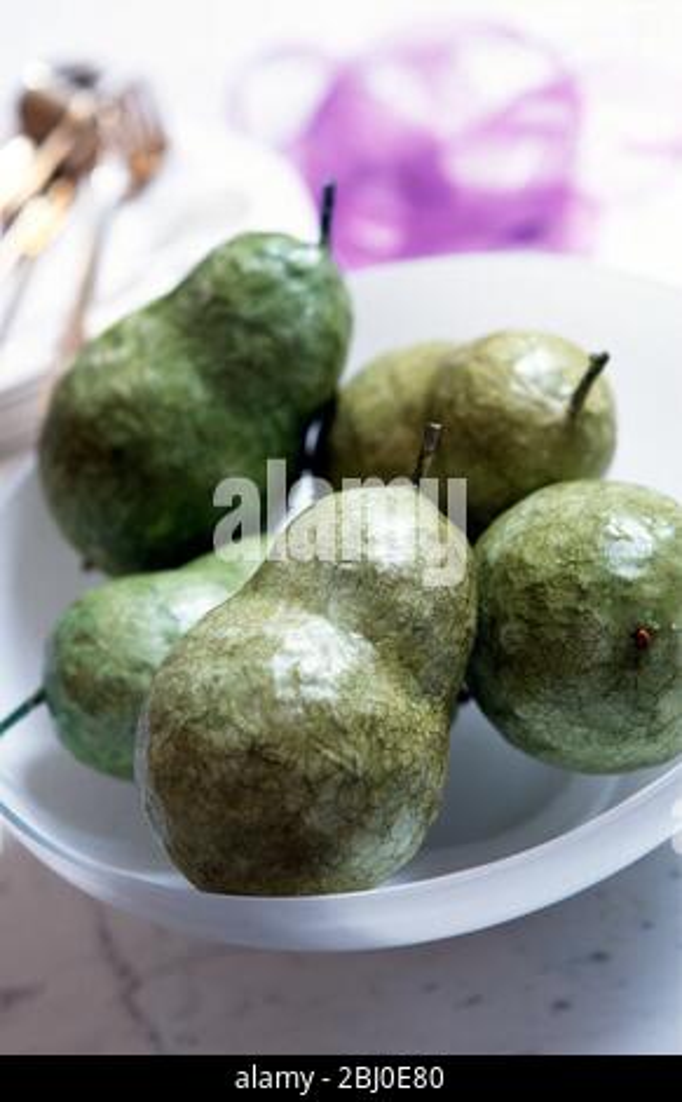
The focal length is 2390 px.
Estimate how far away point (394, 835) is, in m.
0.579
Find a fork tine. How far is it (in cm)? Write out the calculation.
Pixel: (144, 118)
Opposite edges: (134, 85), (153, 151)
Apparent size = sqrt((153 - 134)**2 + (151 - 85)**2) = 69 px
Physical size ~ 2.5 cm
Depth = focal length * physical size / apparent size = 2390 * 2.5 / 69 = 86.6 cm
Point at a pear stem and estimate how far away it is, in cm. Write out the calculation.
Pixel: (326, 214)
Opposite edges: (324, 247), (329, 181)
Apparent size = sqrt((329 - 324)**2 + (247 - 181)**2) = 66 px
Physical size ~ 1.9 cm
Depth = focal length * physical size / apparent size = 2390 * 1.9 / 66 = 68.8 cm
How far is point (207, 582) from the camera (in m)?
0.645
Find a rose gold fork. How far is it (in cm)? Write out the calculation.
Pixel: (116, 191)
Opposite edges: (62, 366), (146, 85)
Apparent size = sqrt((146 - 62)**2 + (366 - 85)**2) = 293 px
Physical size ~ 10.7 cm
Depth = focal length * physical size / apparent size = 2390 * 10.7 / 293 = 87.3 cm
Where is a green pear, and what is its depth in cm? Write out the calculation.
Pixel: (317, 702)
Opposite edges: (214, 889), (425, 500)
Apparent size = sqrt((425 - 214)**2 + (889 - 500)**2) = 443 px
Physical size ~ 10.7 cm
Depth = focal length * physical size / apparent size = 2390 * 10.7 / 443 = 57.7 cm
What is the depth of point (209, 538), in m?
0.679
